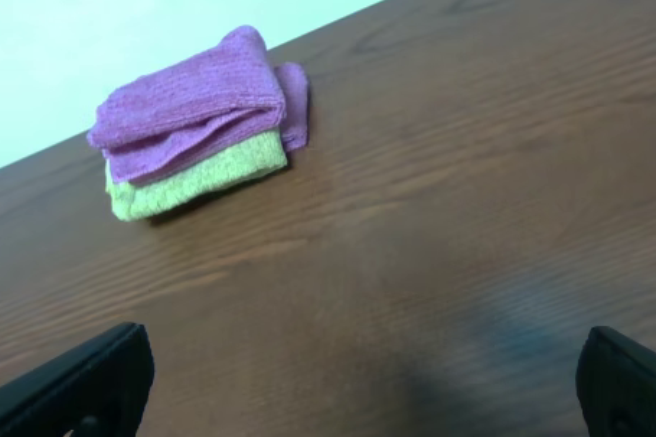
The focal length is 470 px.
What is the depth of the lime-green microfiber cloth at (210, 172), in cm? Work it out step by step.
Physical size ~ 14.1 cm
Edges: (110, 193), (286, 158)
Size in the image = sqrt((286 - 110)**2 + (193 - 158)**2) = 179 px
Distance = focal length * physical size / size in the image = 470 * 14.1 / 179 = 37.0 cm
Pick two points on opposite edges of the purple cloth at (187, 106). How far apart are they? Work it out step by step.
Physical size ~ 19.1 cm
Edges: (92, 128), (306, 79)
Size in the image = sqrt((306 - 92)**2 + (128 - 79)**2) = 220 px
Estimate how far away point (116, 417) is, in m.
0.084
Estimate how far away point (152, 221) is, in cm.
41.3
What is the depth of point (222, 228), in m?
0.373
